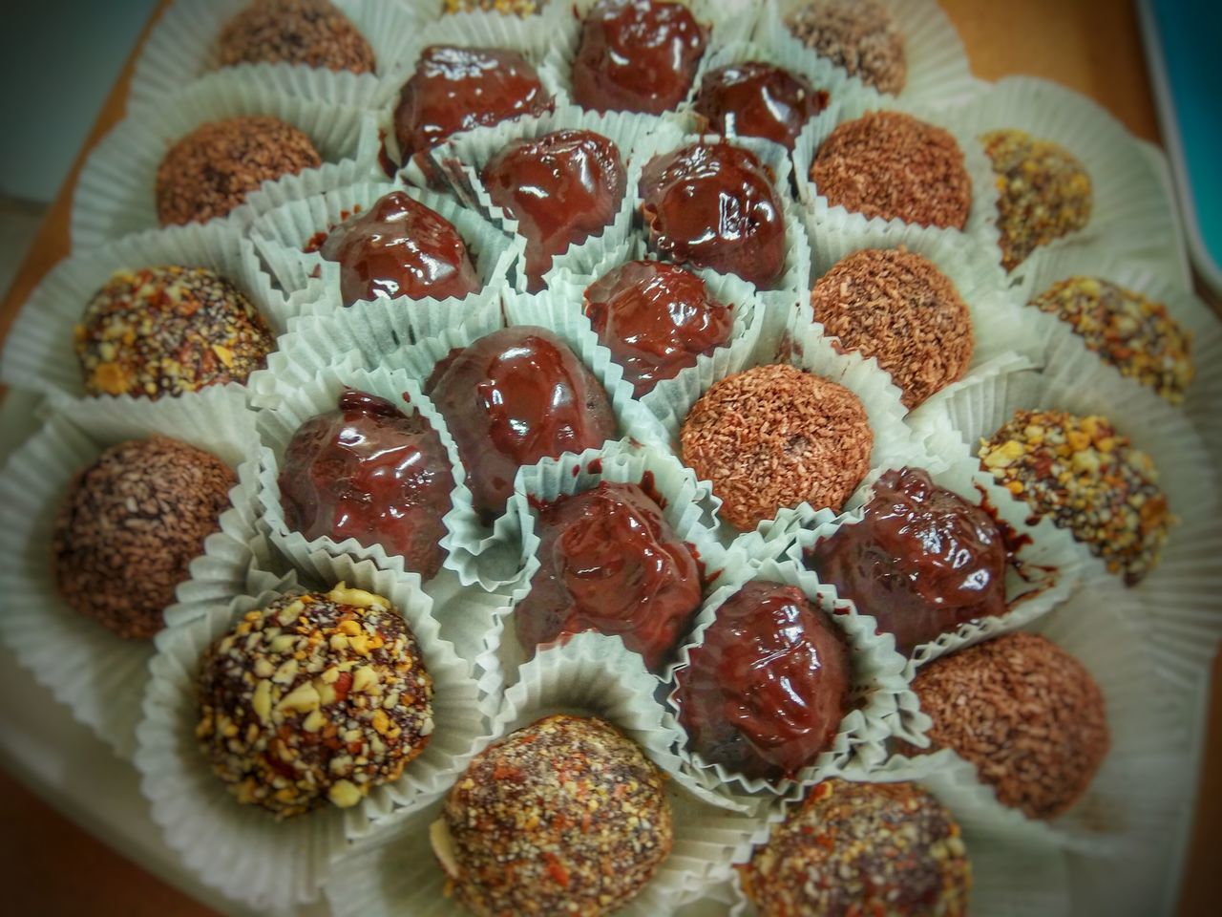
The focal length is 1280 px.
### What's the camera's distance to the point at [839, 85]?
A. 15.2 centimetres B. 9.9 centimetres C. 23.3 centimetres D. 35.9 centimetres
C. 23.3 centimetres

### What's the camera's distance to the paper liner cup at [187, 110]?
A. 22.4 centimetres B. 11.9 centimetres
A. 22.4 centimetres

### What's the camera's distance to the chocolate truffle at [313, 701]?
A. 7.7 centimetres B. 16.4 centimetres
B. 16.4 centimetres

### What's the camera's distance to the point at [101, 649]?
A. 10.3 centimetres B. 17.5 centimetres
B. 17.5 centimetres

### What's the camera's distance to the point at [681, 303]?
A. 19.8 centimetres B. 11.9 centimetres
A. 19.8 centimetres

### What's the camera's distance to the point at [780, 634]?
A. 8.6 centimetres B. 17.2 centimetres C. 34.5 centimetres
B. 17.2 centimetres

### How far is the paper liner cup at [187, 110] to the chocolate truffle at [313, 701]?
A. 5.6 centimetres B. 11.6 centimetres C. 23.8 centimetres
B. 11.6 centimetres

### dist the point at [101, 649] to the point at [681, 303]?
A. 9.7 centimetres B. 15.9 centimetres
A. 9.7 centimetres

